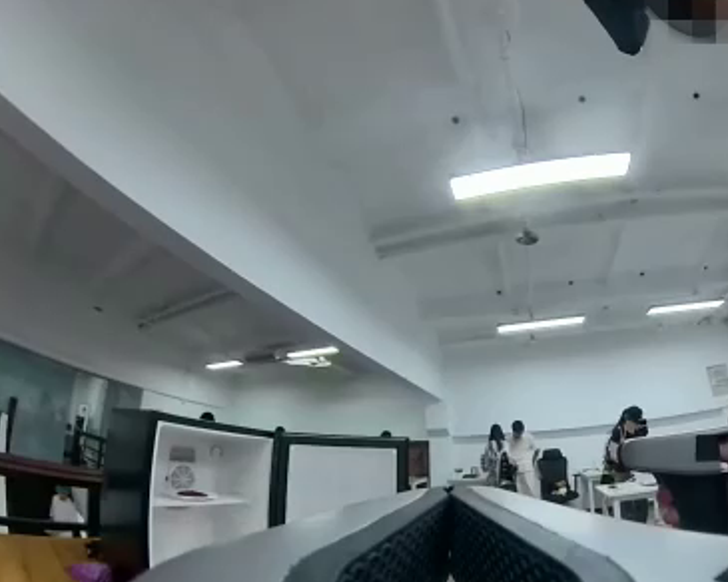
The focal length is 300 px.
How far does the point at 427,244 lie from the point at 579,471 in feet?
13.48

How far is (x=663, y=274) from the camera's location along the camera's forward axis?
3055 millimetres

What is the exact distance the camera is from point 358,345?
297.9cm

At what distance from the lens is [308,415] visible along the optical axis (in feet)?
18.45

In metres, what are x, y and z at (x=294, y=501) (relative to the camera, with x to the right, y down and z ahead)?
(-0.243, 0.616, 0.799)

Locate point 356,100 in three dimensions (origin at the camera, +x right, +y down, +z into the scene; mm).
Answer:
(-127, -1556, 2384)

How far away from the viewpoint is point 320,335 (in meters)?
2.69

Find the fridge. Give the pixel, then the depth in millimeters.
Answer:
(206, 487), 854 millimeters

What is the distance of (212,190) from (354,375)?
14.747ft

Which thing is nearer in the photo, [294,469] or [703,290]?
[294,469]

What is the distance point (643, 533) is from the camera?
0.126 ft

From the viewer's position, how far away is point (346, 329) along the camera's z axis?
284.2 cm

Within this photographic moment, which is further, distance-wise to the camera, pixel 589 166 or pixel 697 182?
pixel 697 182

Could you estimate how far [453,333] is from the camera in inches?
197.26

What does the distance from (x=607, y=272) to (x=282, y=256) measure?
402.0 centimetres

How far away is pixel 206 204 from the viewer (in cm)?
179.4

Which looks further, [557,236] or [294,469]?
[557,236]

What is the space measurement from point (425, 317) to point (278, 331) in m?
2.45
